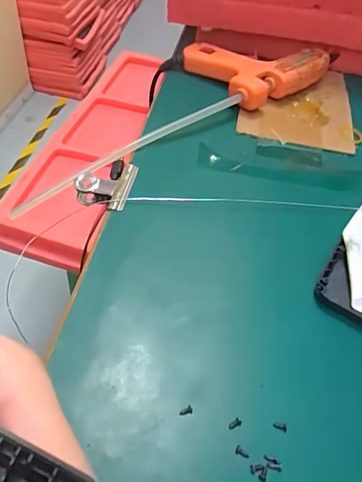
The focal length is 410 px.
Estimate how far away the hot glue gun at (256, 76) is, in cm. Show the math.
Edges: (183, 64), (327, 70)
Actual size ≈ 14.7 cm
Apparent size = √((327 − 183)² + (70 − 64)²) = 144 px
Depth = focal length × actual size ÷ apparent size = 410 × 14.7 ÷ 144 = 41.9 cm
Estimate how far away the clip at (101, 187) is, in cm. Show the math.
Edges: (73, 183), (133, 183)
Actual size ≈ 4.7 cm
Apparent size = 133 − 73 = 60 px
Depth = focal length × actual size ÷ apparent size = 410 × 4.7 ÷ 60 = 32.1 cm
